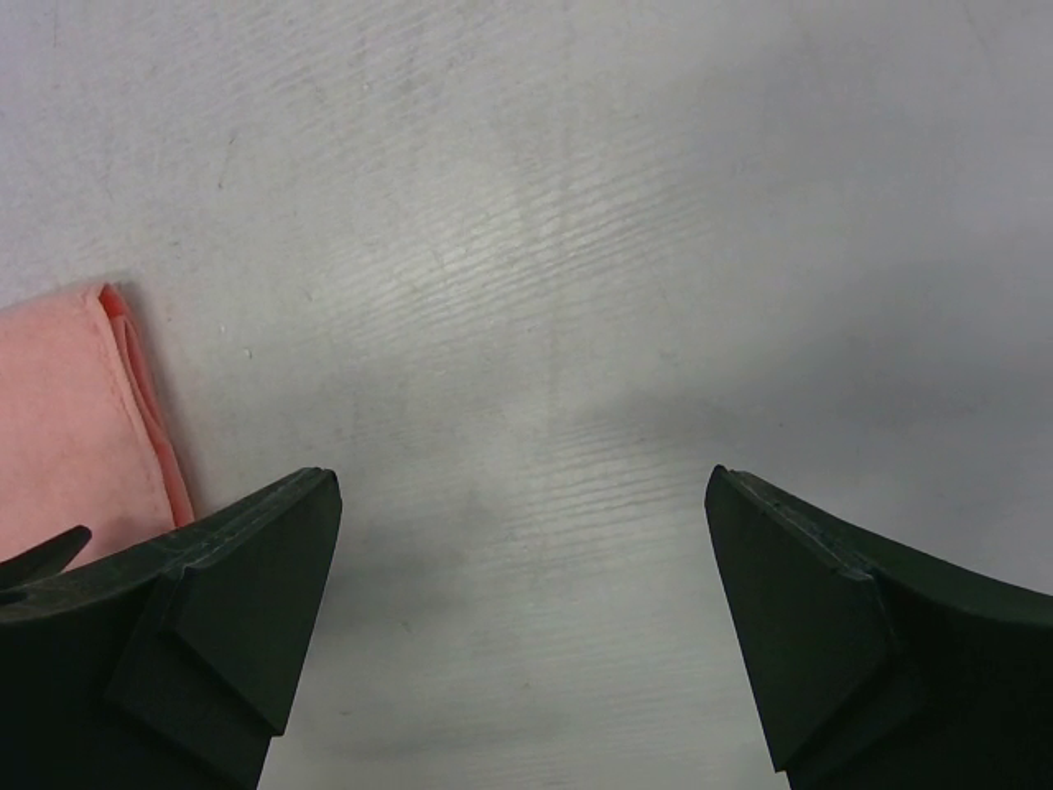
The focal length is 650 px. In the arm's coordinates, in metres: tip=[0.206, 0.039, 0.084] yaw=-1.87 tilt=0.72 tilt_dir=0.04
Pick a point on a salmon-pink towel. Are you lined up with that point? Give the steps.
Salmon-pink towel: at (86, 448)
Where the gripper would land, going straight down: (583, 400)
Gap right in the picture ≈ -0.226 m
Gap up in the picture ≈ -0.034 m
Picture right, in the arm's axes = (cos(yaw), sin(yaw)) = (cos(-1.87), sin(-1.87)) = (-0.295, -0.956)
Picture up, in the arm's axes = (-sin(yaw), cos(yaw)) = (0.956, -0.295)
Move = gap right × picture right + gap up × picture up = -0.226 × (-0.295, -0.956) + (-0.034) × (0.956, -0.295) = (0.034, 0.226) m
New position = tip + move = (0.206, 0.039) + (0.034, 0.226) = (0.240, 0.265) m
Distance to move = √(0.034² + 0.226²) = 0.229 m
Lined up (within 0.02 m)? 0.229 ≥ 0.02, so no
